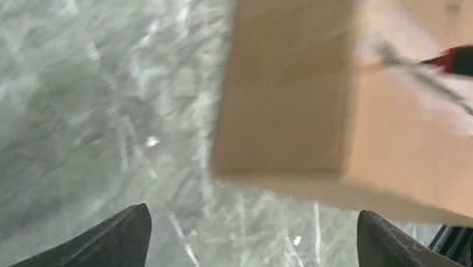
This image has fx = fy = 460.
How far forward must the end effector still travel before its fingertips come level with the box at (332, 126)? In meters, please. 0.077 m
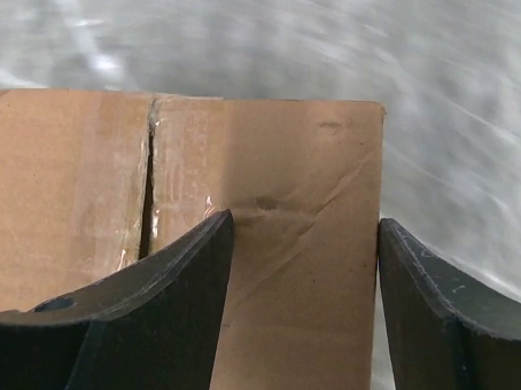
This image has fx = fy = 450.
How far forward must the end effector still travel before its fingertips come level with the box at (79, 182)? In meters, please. 0.011 m
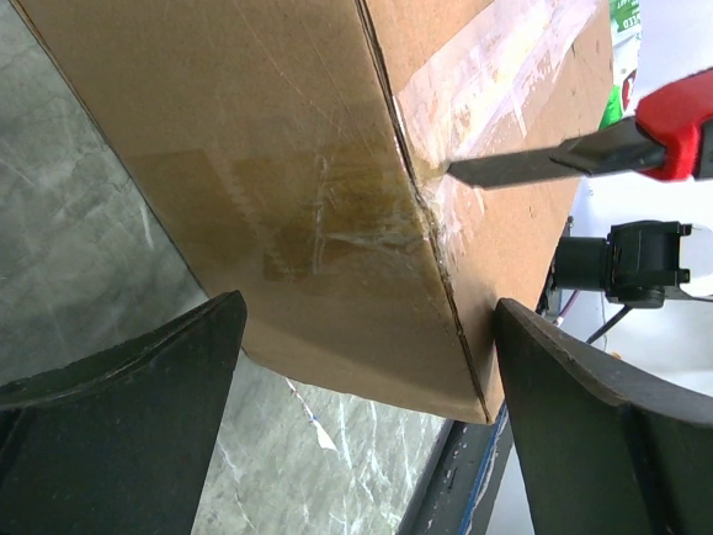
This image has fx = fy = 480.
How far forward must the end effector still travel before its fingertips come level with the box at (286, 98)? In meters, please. 0.009 m
